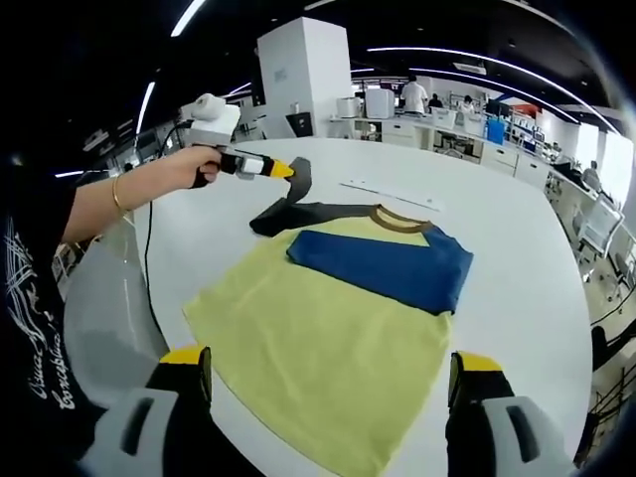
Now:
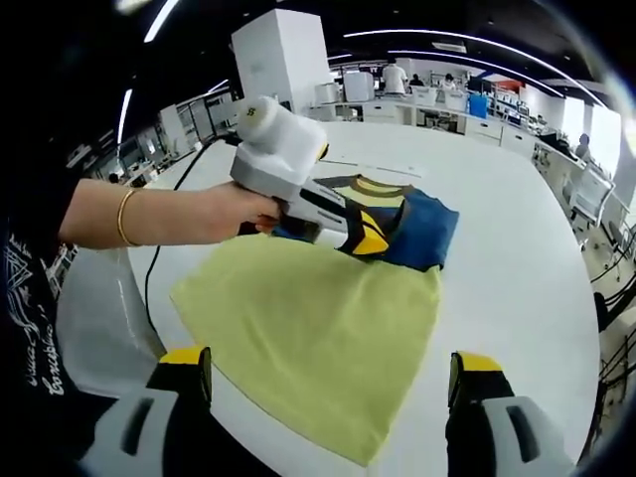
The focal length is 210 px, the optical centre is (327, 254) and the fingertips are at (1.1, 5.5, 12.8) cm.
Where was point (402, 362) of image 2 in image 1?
[408, 398]
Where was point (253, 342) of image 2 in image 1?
[267, 367]
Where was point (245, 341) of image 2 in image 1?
[259, 366]
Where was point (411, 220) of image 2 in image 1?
[427, 259]
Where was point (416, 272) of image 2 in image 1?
[429, 315]
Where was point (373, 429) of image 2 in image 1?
[375, 456]
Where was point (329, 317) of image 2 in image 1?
[342, 350]
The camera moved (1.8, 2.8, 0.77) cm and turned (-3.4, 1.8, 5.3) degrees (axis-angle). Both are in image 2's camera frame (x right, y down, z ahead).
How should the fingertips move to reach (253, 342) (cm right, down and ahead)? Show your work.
Match in image 1: (267, 367)
Lens distortion: large, but it has little effect on this depth
Without the rotation = (267, 367) rotated by (3.4, -1.8, -5.3) degrees = (272, 357)
Disparity in x = 272 − 253 = 19 px
Pixels from centre = 272 − 327 = -55 px
Depth = (focal length × move right − pixels from centre × move ahead) / disparity = (210 × 1.8 − (-55) × 0.77) / 19 = (378 − (-42.35)) / 19 = 420.35 / 19 = 22.1 cm
Right of the camera ≈ -8.7 cm
Down from the camera ≈ 10.3 cm
Offset = (right, down, depth) − fingertips = (-8.7, 10.3, 22.1) − (1.1, 5.5, 12.8) = (-9.8, 4.8, 9.3) cm
Is that point where the fingertips would close? no
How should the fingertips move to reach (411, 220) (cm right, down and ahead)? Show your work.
Match in image 1: (427, 259)
Lens distortion: too large to triangulate
Depth by eye ≈ 31.4 cm
Right of the camera ≈ 13.5 cm
Down from the camera ≈ -5.6 cm
Offset = (right, down, depth) − fingertips = (13.5, -5.6, 31.4) − (1.1, 5.5, 12.8) = (12.4, -11.1, 18.6) cm
Is that point where the fingertips would close? no
